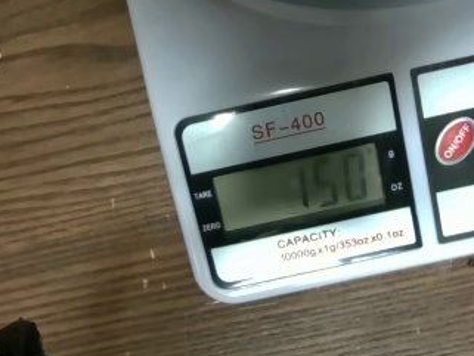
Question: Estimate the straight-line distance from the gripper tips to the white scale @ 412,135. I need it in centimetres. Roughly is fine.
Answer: 8 centimetres

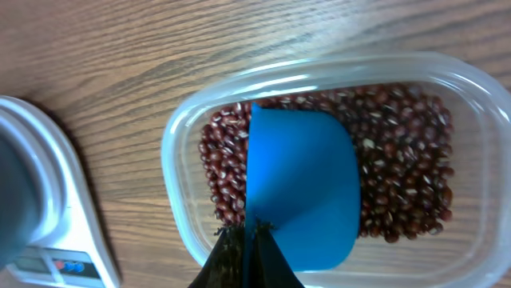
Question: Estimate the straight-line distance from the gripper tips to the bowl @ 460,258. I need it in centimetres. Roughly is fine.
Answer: 18 centimetres

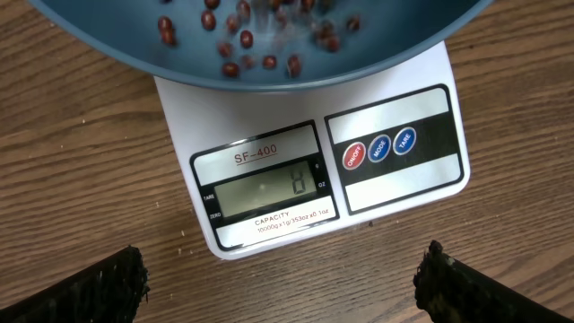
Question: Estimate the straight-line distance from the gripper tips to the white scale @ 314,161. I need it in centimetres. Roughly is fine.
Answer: 7 centimetres

